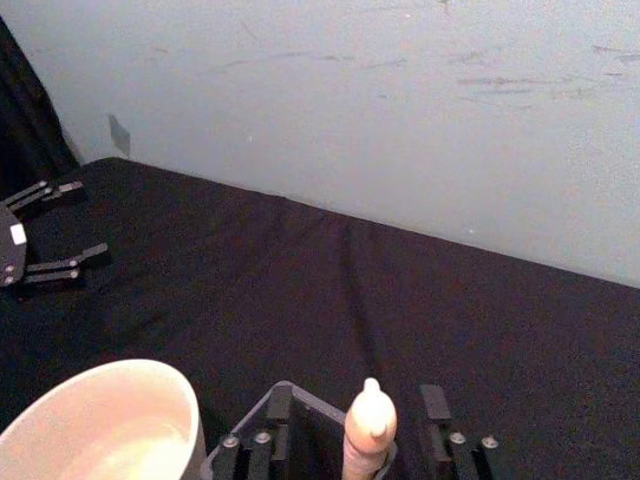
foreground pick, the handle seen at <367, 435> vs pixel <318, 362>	the handle seen at <367, 435>
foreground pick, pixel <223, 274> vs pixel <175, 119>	pixel <223, 274>
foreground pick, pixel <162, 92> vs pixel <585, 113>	pixel <585, 113>
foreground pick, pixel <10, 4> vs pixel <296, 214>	pixel <296, 214>
